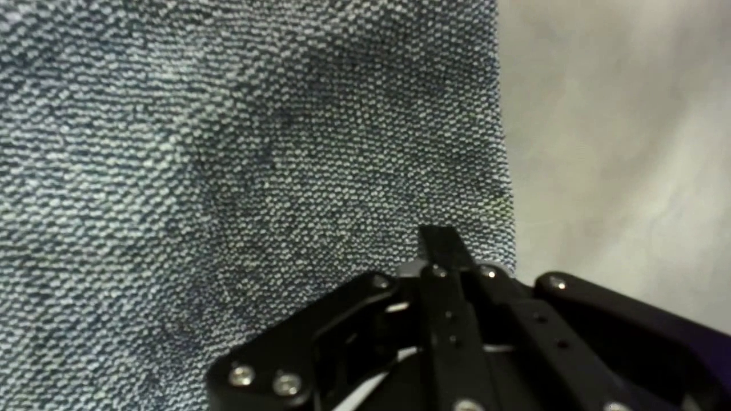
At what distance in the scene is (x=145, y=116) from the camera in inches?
5.27

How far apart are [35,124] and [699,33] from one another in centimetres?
36.4

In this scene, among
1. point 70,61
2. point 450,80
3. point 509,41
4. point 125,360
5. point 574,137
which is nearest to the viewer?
point 70,61

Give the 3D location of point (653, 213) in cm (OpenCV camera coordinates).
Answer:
(20.9, 0.3, 30.5)

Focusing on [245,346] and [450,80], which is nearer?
[245,346]

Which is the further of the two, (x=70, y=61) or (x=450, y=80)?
(x=450, y=80)

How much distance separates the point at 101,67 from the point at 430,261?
0.397 ft

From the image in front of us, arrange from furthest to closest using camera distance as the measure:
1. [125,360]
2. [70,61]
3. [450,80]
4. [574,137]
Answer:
[574,137] → [450,80] → [125,360] → [70,61]

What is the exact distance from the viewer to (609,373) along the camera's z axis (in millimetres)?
77

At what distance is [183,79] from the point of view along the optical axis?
0.446 feet

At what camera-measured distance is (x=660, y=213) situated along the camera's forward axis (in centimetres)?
30.8

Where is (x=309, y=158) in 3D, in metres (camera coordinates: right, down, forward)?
(-0.022, -0.020, 0.168)

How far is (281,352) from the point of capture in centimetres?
9.2

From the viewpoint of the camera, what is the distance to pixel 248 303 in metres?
0.178

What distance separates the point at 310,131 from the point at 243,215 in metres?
0.042

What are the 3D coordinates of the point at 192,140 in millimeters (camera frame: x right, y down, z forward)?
(-57, -22, 138)

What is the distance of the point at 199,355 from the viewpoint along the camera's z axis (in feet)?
0.557

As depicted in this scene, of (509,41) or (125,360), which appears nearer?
(125,360)

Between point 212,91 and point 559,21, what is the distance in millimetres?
190

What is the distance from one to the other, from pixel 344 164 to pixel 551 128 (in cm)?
13.9

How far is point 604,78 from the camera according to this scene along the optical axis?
0.252 meters

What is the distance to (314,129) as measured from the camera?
0.537 ft
